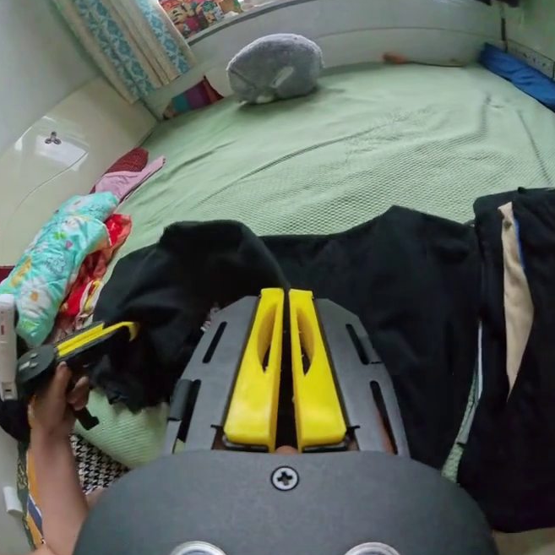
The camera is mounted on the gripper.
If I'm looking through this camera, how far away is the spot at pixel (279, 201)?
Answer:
Roughly 45.5 cm.
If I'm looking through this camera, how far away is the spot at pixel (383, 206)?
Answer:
Roughly 36.3 cm.
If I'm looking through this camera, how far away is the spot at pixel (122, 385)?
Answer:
Roughly 34.6 cm.
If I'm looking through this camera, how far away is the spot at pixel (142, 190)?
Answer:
Roughly 82.5 cm.
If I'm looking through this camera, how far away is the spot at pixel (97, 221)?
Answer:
Roughly 60.5 cm.
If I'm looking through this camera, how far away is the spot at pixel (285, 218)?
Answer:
Roughly 42.2 cm.
